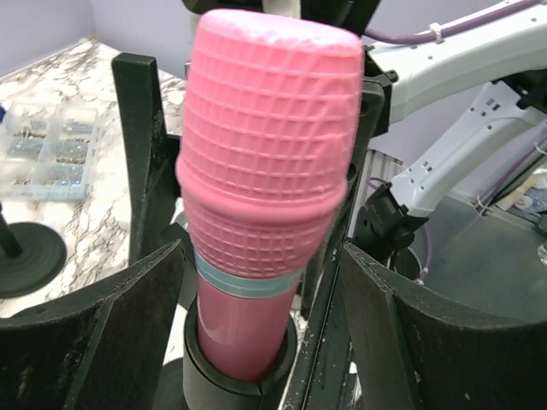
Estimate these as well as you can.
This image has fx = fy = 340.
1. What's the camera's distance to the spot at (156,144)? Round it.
about 18 centimetres
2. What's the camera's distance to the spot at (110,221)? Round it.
about 51 centimetres
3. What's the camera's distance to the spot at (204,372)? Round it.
about 13 centimetres
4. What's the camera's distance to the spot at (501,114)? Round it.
about 38 centimetres
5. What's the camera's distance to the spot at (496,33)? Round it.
about 28 centimetres
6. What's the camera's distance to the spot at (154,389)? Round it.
about 11 centimetres
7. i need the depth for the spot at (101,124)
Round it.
about 64 centimetres
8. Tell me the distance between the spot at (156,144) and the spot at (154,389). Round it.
about 12 centimetres
